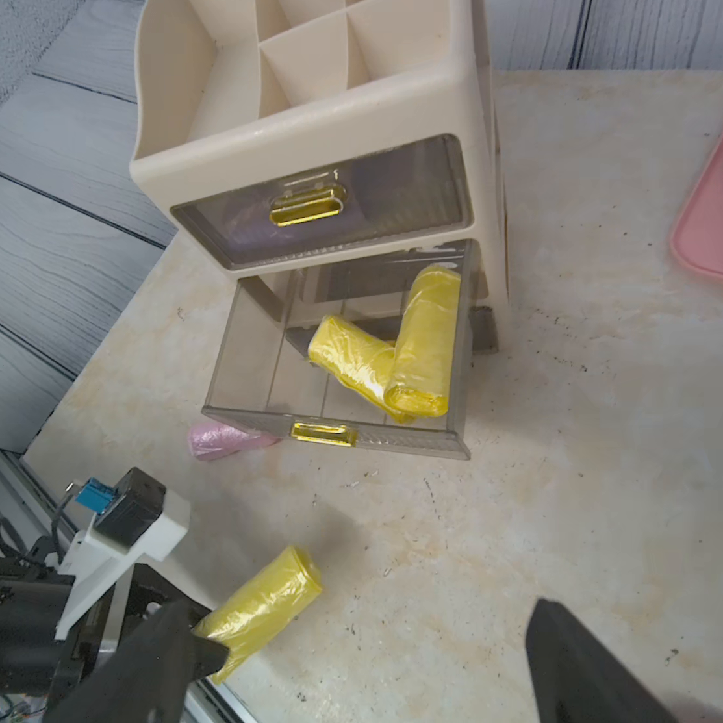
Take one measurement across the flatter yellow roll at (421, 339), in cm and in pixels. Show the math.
Physical span ~ 3.6 cm
Edges: (398, 337), (453, 343)
Span in pixels = sqrt((453 - 398)**2 + (343 - 337)**2) = 55 px
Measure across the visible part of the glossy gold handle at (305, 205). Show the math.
Physical span ~ 5.0 cm
Edges: (269, 214), (346, 197)
Span in pixels = sqrt((346 - 269)**2 + (214 - 197)**2) = 79 px
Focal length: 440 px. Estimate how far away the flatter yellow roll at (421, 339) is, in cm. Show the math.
Distance from the camera = focal length * physical span / span in pixels = 440 * 3.6 / 55 = 28.8 cm
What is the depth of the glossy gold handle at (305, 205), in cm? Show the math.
Distance from the camera = focal length * physical span / span in pixels = 440 * 5.0 / 79 = 27.8 cm
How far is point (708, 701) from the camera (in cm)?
26.1
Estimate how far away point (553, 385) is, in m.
0.37
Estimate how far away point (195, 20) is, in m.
0.30
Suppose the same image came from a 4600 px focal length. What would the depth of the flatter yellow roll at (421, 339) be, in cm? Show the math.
Distance from the camera = focal length * physical span / span in pixels = 4600 * 3.6 / 55 = 301.1 cm
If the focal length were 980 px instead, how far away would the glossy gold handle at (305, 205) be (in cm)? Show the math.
Distance from the camera = focal length * physical span / span in pixels = 980 * 5.0 / 79 = 62.0 cm
